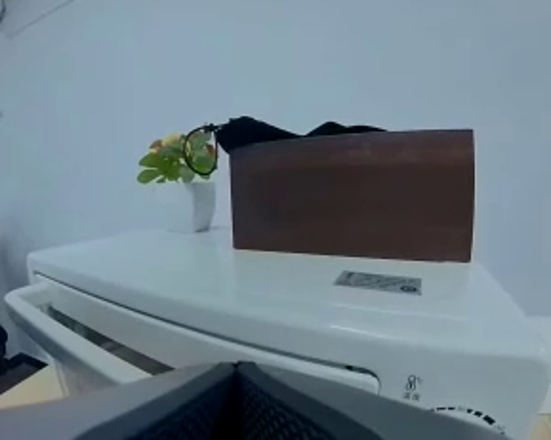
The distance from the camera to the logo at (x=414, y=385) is 10 cm.
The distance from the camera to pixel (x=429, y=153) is 20 cm.
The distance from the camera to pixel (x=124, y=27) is 104 cm.
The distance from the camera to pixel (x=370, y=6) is 87 cm.
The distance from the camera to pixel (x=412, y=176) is 20 cm.
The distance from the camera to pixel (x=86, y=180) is 114 cm.
